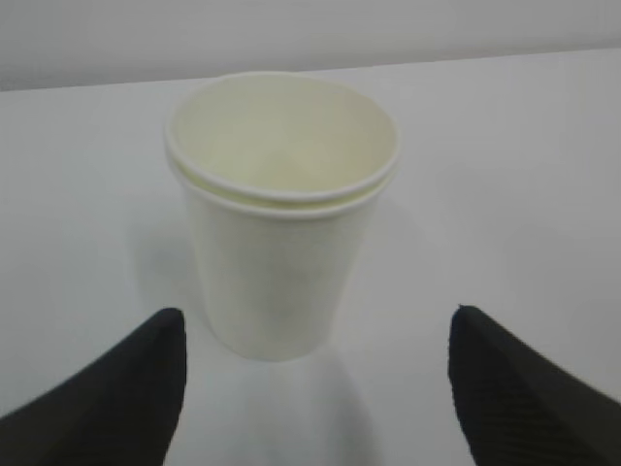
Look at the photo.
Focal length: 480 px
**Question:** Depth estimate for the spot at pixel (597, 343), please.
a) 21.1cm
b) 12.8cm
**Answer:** a

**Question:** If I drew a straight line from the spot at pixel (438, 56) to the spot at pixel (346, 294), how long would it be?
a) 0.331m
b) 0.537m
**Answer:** a

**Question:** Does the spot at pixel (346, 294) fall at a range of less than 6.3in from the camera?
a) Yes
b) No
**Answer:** b

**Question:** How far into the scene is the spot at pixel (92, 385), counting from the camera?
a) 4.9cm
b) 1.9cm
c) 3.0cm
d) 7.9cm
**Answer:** d

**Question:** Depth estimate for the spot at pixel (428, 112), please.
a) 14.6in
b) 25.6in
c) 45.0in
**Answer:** a

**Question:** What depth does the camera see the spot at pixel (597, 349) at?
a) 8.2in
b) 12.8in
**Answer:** a

